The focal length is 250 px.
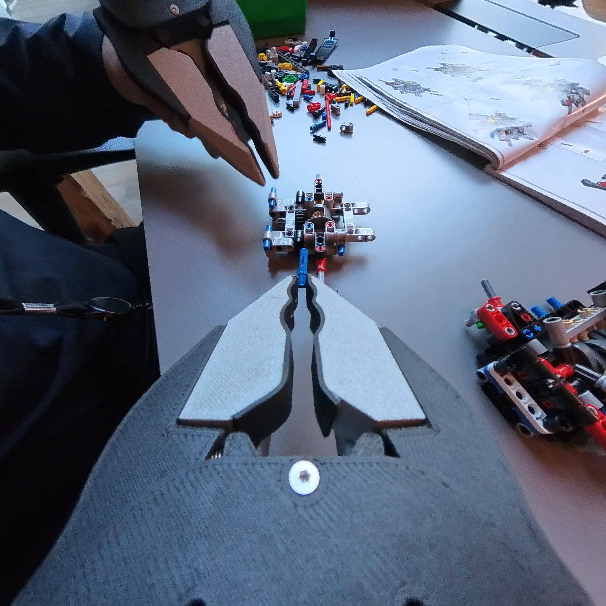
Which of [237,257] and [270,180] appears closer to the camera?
[237,257]

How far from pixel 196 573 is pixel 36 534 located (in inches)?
10.74

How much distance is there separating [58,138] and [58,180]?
0.433 feet

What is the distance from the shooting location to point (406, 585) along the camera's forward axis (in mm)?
38

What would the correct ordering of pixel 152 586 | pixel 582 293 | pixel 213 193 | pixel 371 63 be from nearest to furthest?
pixel 152 586
pixel 582 293
pixel 213 193
pixel 371 63

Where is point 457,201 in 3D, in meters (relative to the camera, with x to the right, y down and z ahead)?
(0.145, -0.095, 0.237)

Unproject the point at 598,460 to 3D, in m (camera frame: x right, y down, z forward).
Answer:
(0.158, 0.085, 0.136)

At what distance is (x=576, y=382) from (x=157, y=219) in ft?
1.073

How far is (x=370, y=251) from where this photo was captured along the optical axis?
214mm

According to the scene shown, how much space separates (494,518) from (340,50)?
23.22 inches

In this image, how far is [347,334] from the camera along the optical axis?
0.092m

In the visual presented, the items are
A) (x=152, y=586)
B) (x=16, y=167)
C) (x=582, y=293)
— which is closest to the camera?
(x=152, y=586)

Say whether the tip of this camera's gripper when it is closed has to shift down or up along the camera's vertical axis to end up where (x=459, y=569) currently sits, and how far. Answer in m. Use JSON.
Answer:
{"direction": "down", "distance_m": 0.055}

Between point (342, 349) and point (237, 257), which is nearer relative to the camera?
point (342, 349)

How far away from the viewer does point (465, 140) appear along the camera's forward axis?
260 mm

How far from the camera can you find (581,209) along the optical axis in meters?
0.216

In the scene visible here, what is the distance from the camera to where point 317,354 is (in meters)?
0.085

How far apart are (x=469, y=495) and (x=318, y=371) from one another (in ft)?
0.141

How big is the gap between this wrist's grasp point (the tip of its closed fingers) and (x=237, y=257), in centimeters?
8.8

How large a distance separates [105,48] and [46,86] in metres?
0.077

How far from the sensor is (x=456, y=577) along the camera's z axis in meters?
0.039

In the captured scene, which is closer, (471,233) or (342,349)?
(342,349)

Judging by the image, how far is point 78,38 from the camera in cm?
20.5

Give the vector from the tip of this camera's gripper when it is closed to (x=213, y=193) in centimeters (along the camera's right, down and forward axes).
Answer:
(-9.1, -9.8, 10.6)

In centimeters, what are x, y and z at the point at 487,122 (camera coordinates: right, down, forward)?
(19.6, -19.2, 27.1)

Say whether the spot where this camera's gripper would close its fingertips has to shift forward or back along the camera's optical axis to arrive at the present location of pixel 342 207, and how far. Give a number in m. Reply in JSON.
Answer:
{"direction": "forward", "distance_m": 0.062}

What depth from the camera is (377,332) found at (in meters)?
0.094
